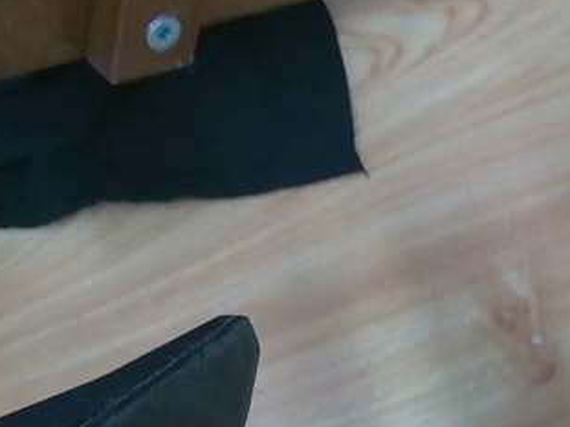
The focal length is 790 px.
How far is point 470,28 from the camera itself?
239 millimetres

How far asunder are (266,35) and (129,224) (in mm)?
72

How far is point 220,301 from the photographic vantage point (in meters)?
0.25

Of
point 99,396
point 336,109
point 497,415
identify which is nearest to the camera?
point 99,396

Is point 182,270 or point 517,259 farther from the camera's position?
point 182,270

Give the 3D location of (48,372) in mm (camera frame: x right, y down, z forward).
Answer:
(-69, 49, 262)

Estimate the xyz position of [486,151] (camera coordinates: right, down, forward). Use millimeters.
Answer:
(59, -19, 229)

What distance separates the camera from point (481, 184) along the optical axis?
228mm

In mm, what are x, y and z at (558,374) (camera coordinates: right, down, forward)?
(75, 45, 209)

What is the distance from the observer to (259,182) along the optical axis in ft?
0.82

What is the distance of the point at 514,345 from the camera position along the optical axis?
0.21m

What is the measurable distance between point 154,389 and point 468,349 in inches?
4.97

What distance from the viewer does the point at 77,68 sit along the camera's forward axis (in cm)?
26.4

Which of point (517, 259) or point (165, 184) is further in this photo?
point (165, 184)

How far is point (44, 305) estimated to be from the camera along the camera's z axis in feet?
0.88

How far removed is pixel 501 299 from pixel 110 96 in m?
0.14

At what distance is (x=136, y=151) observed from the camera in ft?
0.85

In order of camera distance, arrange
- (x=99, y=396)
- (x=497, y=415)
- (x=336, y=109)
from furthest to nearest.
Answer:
(x=336, y=109), (x=497, y=415), (x=99, y=396)

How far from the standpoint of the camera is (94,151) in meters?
0.26

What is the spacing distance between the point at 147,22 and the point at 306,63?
92 mm

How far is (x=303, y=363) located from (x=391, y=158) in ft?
0.22
